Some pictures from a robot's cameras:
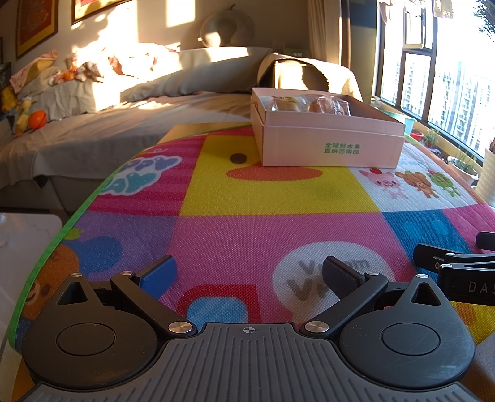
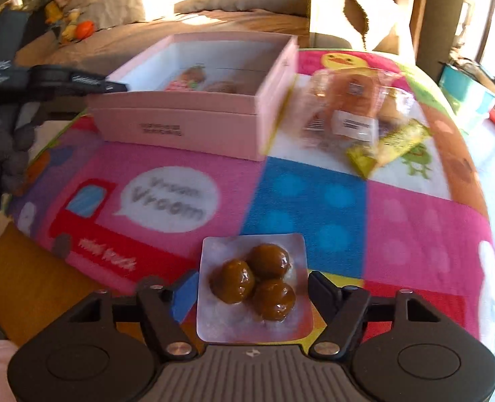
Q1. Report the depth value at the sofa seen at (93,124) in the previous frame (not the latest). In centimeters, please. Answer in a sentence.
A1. The depth at the sofa seen at (93,124) in the previous frame (not the latest) is 83.4 cm.

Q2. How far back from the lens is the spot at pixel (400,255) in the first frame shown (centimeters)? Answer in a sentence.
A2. Seen from the camera, the spot at pixel (400,255) in the first frame shown lies at a depth of 15.6 cm.

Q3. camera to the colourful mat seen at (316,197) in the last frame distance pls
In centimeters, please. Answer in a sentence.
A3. Relative to the camera, the colourful mat seen at (316,197) in the last frame sits at a depth of 20.3 cm.

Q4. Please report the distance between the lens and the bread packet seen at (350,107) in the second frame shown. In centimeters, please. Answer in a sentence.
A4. From the look of it, the bread packet seen at (350,107) in the second frame shown is 20.2 cm from the camera.

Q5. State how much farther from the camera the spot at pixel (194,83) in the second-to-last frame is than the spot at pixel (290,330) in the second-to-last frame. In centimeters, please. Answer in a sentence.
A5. From the viewpoint, the spot at pixel (194,83) in the second-to-last frame is farther than the spot at pixel (290,330) in the second-to-last frame by approximately 108.2 cm.

